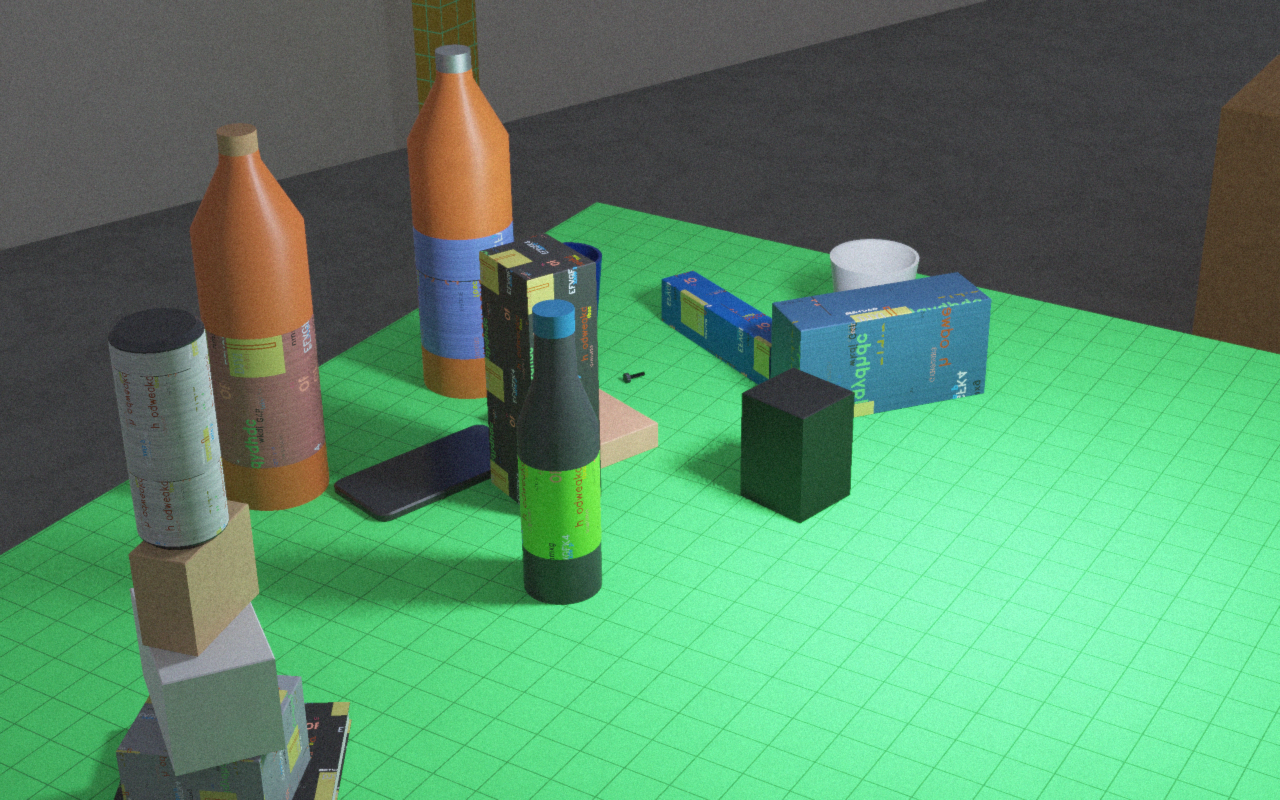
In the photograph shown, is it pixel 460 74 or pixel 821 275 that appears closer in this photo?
pixel 460 74

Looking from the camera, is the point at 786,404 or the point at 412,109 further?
the point at 412,109

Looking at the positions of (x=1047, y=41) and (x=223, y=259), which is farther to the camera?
(x=1047, y=41)

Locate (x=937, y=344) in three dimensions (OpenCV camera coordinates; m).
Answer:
(0.261, -0.049, 1.726)

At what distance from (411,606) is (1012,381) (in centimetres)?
62.4

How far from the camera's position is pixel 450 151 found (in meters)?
1.664

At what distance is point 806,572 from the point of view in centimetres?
150.8

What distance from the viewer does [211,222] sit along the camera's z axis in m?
1.499

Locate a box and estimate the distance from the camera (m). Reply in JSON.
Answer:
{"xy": [216, 697], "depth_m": 1.152}

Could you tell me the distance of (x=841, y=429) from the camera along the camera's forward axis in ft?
5.150

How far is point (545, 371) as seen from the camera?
139.9 cm

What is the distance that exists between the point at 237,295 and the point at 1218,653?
0.777 meters

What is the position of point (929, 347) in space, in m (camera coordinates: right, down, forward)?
(0.254, -0.046, 1.724)

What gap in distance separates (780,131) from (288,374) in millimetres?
3251

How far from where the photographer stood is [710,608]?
146.6 cm

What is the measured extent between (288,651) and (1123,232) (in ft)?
9.899

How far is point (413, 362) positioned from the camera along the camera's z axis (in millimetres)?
1839

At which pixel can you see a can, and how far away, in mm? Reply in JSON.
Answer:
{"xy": [169, 427], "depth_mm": 1100}

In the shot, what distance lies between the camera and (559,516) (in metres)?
1.436
